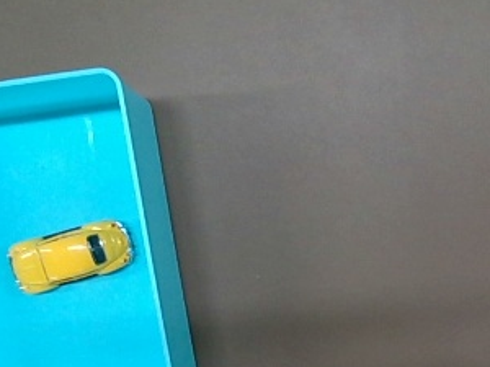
Does the car near [71, 256] measure less than 0.69 inches from side to side?
Answer:
nope
how long the car near [71, 256] is?
Answer:
Looks like 4.0 inches.
Distance of the car near [71, 256] relative to the bin near [178, 349]?
Answer:
Looks like 4.8 inches.
What distance is the bin near [178, 349] from the camera at?
Answer:
I'd estimate 20.9 inches.
